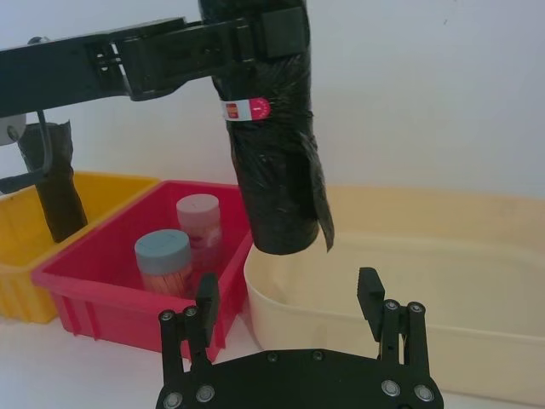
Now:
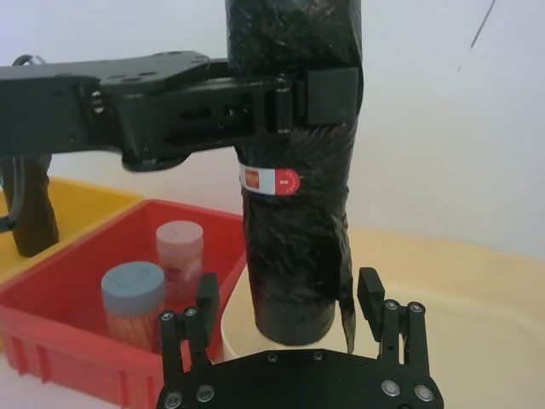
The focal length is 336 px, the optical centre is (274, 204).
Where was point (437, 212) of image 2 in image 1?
[438, 164]
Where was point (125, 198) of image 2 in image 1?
[143, 182]
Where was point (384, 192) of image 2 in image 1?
[386, 150]
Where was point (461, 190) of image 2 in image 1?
[459, 140]
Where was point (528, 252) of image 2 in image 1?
[530, 194]
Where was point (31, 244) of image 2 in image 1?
[64, 231]
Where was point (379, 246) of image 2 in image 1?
[385, 202]
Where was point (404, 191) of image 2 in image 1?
[405, 147]
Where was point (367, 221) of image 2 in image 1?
[372, 180]
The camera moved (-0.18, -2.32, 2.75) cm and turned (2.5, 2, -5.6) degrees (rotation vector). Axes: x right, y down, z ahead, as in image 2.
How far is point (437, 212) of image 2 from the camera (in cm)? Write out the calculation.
In image 1: (438, 164)
Lens distortion: small
With the camera's turn undone = (438, 164) rotated by (-2.5, -2, 5.6) degrees = (426, 195)
Shift in y = 195 − 212 = -17 px
Pixels from centre = 195 − 204 = -9 px
Depth = (focal length × move down − pixels from centre × move ahead) / shift = (336 × (-2.32) − (-9) × 2.75) / (-17) = (-779.52 − (-24.75)) / (-17) = -754.77 / (-17) = 44.4 cm
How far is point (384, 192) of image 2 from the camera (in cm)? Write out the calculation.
In image 1: (386, 150)
Lens distortion: small
With the camera's turn undone = (386, 150) rotated by (-2.5, -2, 5.6) degrees = (377, 176)
Shift in y = 176 − 192 = -16 px
Pixels from centre = 176 − 204 = -28 px
Depth = (focal length × move down − pixels from centre × move ahead) / shift = (336 × (-2.32) − (-28) × 2.75) / (-16) = (-779.52 − (-77)) / (-16) = -702.52 / (-16) = 43.9 cm
